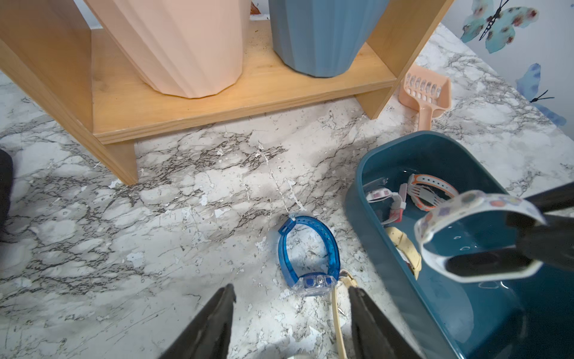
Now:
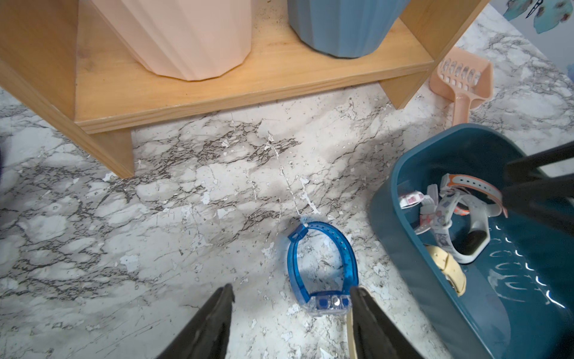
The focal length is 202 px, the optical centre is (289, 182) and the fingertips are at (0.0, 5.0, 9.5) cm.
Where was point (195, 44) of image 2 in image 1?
[197, 68]
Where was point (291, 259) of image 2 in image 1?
[282, 250]
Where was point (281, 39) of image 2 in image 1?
[267, 62]
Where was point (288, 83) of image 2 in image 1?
[275, 98]
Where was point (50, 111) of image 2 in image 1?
[75, 124]
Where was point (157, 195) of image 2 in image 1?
[160, 199]
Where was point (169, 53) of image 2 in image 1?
[175, 76]
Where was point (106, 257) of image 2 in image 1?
[113, 255]
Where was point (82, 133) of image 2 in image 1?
[98, 144]
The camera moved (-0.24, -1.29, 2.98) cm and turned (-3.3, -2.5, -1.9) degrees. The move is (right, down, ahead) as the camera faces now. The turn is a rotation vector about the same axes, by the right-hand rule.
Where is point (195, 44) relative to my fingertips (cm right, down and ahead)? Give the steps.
In image 1: (197, 68)
Lens distortion: small
With the camera's turn undone = (197, 68) rotated by (3.3, 2.5, 1.9) degrees = (208, 52)
Shift in x = 208 - 195 = 13 px
Pixels from centre = 208 - 289 = -81 px
Depth = (focal length * move right - pixels from centre * move ahead) / shift = (202 * (-0.24) - (-81) * 2.98) / 13 = (-48.48 - (-241.38)) / 13 = 192.9 / 13 = 14.8 cm
Right of the camera ~ -6.9 cm
Down from the camera ~ -9.5 cm
Offset = (right, down, depth) - fingertips = (-6.9, -9.5, 14.8) - (0.0, 5.0, 9.5) = (-6.9, -14.5, 5.3) cm
Between the fingers? no
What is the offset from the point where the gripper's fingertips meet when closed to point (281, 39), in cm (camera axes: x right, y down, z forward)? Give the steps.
In image 1: (267, 62)
Lens distortion: small
With the camera's turn undone = (267, 62) rotated by (3.3, 2.5, 1.9) degrees = (280, 46)
Shift in y = 46 - 39 = 7 px, too small to triangulate
Depth by eye ~ 20.6 cm
Right of the camera ~ -0.9 cm
Down from the camera ~ -13.7 cm
Offset = (right, down, depth) - fingertips = (-0.9, -13.7, 20.6) - (0.0, 5.0, 9.5) = (-0.9, -18.7, 11.1) cm
Between the fingers? no
